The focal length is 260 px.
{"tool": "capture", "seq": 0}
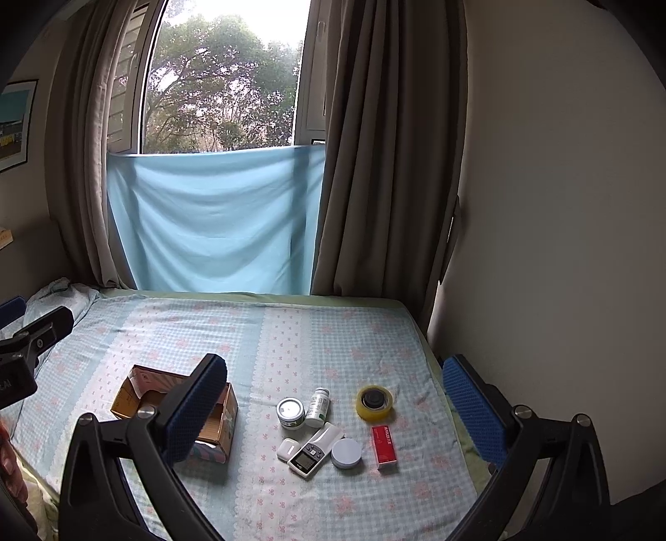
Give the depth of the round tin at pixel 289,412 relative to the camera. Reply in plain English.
The depth is 56.6 cm.
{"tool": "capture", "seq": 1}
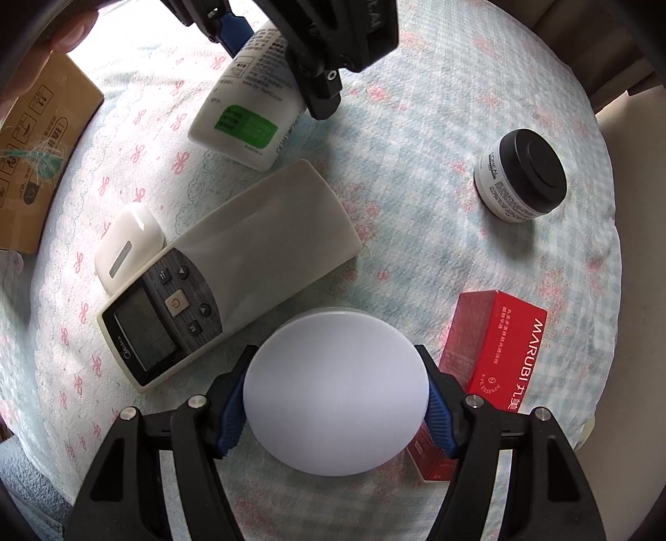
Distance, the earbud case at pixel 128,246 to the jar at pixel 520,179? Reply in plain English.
roughly 23.2 cm
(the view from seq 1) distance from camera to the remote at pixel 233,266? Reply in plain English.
Somewhere near 11.5 cm.
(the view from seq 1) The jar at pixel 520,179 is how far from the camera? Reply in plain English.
It's about 10.7 cm away.
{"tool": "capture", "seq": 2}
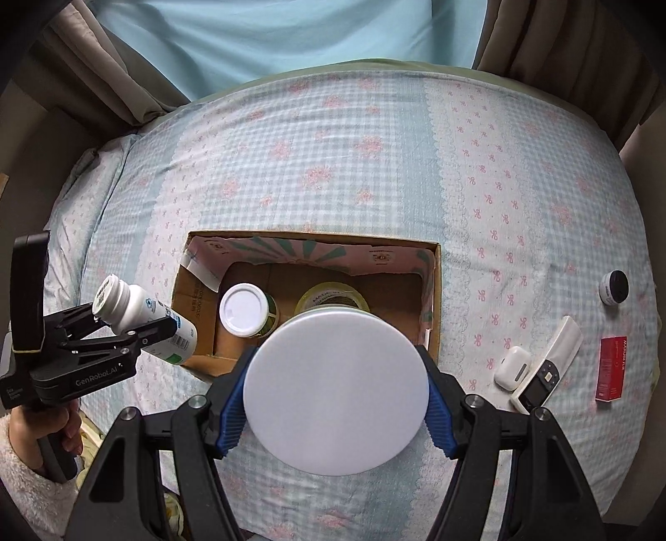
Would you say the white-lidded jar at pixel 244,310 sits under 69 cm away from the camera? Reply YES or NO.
YES.
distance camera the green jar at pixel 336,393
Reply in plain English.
It's roughly 7.9 cm from the lens.
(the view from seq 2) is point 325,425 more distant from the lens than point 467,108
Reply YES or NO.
NO.
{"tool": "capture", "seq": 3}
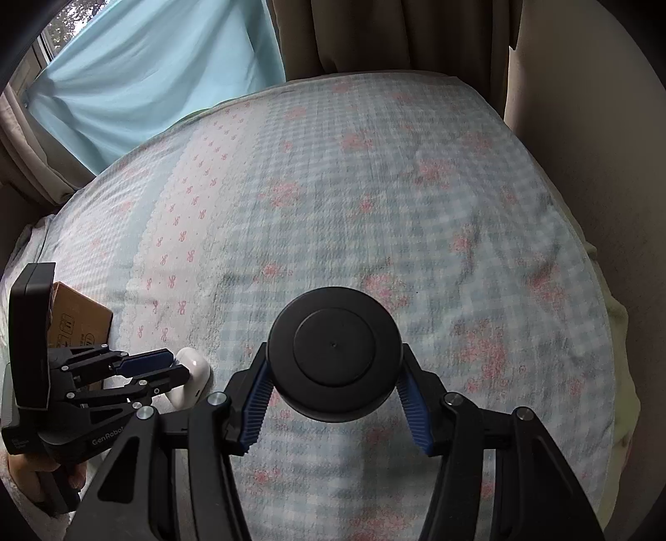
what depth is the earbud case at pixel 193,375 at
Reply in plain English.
Maybe 18.8 cm.
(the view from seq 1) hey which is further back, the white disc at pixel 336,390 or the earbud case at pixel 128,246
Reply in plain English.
The earbud case is the farther one.
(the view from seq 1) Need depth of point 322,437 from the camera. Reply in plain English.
Its depth is about 7.5 cm.
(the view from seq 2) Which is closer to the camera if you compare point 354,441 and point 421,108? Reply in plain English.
Point 354,441 is closer to the camera.
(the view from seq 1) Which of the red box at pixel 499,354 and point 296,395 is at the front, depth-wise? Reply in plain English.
Point 296,395, it seems.
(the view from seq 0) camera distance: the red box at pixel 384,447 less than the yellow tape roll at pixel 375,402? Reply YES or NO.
YES.
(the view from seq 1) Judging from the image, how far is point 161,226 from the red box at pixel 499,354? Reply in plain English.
It comes to 19.8 cm.
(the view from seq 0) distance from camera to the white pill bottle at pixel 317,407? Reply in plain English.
Maybe 58.5 cm.
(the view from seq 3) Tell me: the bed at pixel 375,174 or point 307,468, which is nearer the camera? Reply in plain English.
Point 307,468 is nearer.
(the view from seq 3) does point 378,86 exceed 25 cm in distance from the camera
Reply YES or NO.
YES.
